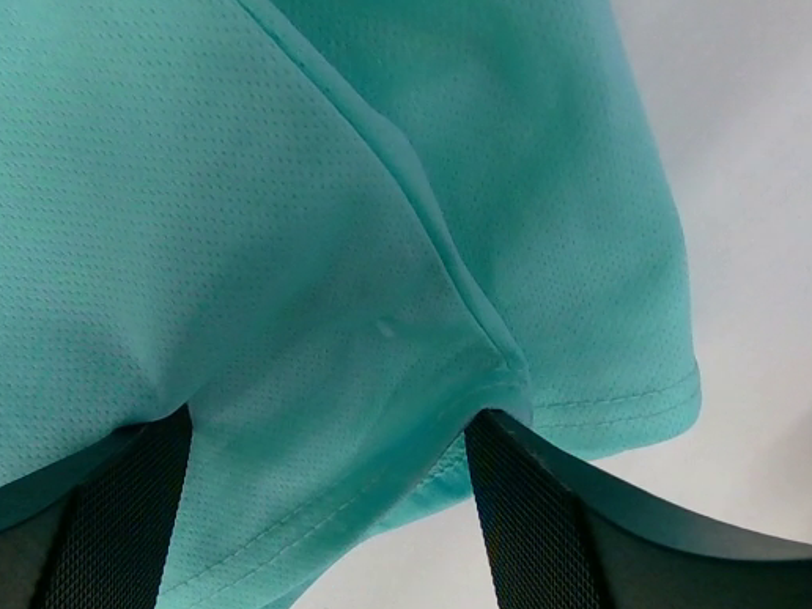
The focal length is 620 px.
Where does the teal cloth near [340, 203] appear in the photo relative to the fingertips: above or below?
The teal cloth near [340, 203] appears above the fingertips in the photo.

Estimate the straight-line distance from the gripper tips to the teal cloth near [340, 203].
50 millimetres, roughly.

